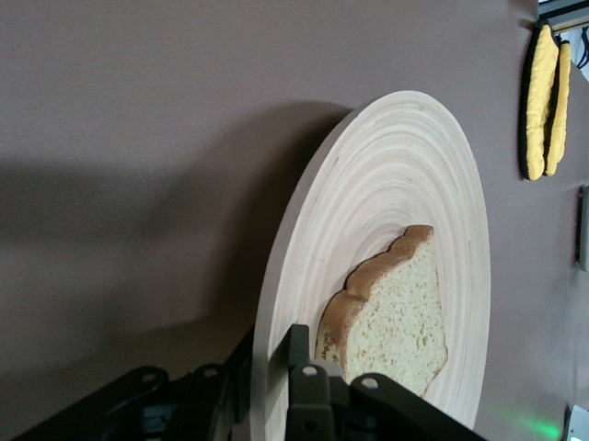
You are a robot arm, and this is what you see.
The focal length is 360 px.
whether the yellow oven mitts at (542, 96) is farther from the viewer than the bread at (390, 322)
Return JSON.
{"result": true}
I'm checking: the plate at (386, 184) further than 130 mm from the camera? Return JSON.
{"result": true}
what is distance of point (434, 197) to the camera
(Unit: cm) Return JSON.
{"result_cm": 27.7}
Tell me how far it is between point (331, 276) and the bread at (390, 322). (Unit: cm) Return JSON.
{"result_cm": 5.4}
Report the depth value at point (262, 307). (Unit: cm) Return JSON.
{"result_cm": 13.8}
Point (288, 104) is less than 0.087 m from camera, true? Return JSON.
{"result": false}
